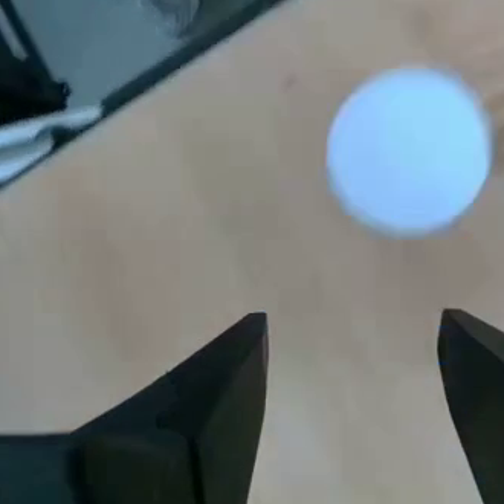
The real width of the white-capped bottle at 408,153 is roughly 1.0 in.
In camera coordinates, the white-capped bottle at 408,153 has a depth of 3.1 in.
